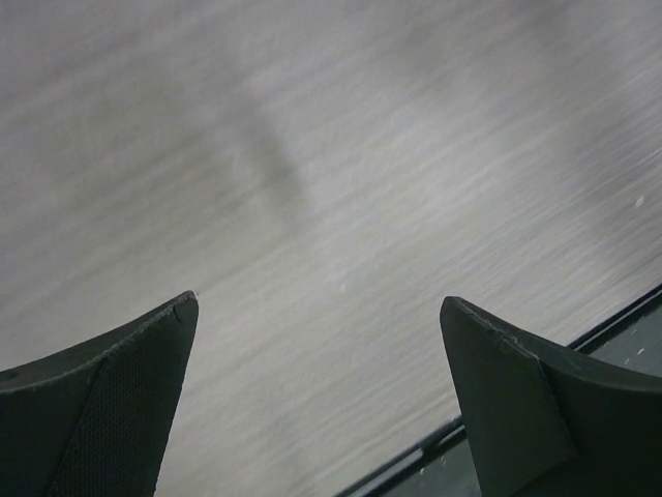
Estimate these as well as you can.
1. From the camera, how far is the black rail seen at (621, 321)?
~40 centimeters
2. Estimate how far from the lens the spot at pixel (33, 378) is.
~7 centimeters
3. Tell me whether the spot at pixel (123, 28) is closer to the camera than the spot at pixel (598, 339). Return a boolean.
true
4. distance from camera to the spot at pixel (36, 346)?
~27 centimeters
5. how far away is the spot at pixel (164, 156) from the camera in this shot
~26 centimeters
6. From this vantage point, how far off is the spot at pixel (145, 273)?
~28 centimeters
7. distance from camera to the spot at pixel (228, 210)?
~28 centimeters
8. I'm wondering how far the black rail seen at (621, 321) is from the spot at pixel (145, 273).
~44 centimeters
